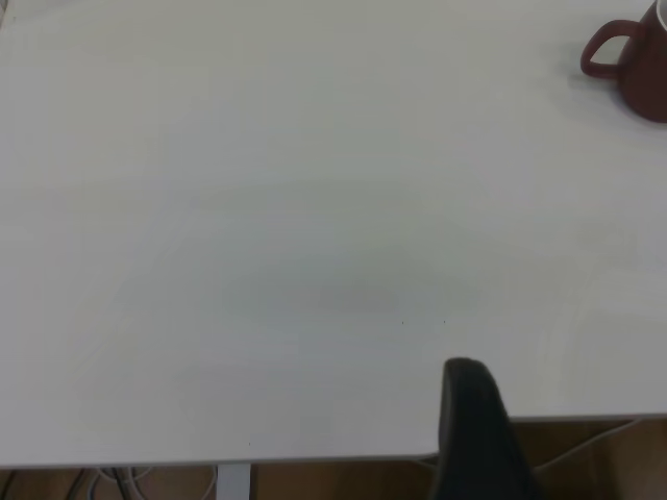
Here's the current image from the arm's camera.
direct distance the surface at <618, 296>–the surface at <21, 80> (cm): 55.9
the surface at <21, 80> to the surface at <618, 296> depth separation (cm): 11.0
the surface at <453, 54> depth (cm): 60.1
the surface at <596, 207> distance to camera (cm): 52.8
